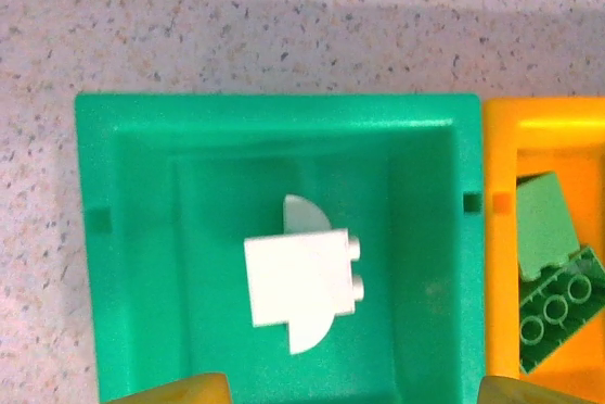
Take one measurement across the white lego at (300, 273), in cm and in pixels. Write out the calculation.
Physical span ≈ 4.8 cm
Endpoints: (253, 324), (343, 229)
Span in pixels = √((343 − 253)² + (324 − 229)²) = 131 px
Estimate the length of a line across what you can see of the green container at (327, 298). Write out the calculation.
Physical span ≈ 11.9 cm
Endpoints: (92, 298), (481, 298)
Span in pixels = 481 − 92 = 389 px
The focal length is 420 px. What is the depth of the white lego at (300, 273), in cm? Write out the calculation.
Depth = focal length × physical span ÷ span in pixels = 420 × 4.8 ÷ 131 = 15.4 cm
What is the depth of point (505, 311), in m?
0.14
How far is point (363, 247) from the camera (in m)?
0.21
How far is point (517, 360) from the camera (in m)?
0.15
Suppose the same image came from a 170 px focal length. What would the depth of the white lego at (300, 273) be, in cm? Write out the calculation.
Depth = focal length × physical span ÷ span in pixels = 170 × 4.8 ÷ 131 = 6.2 cm
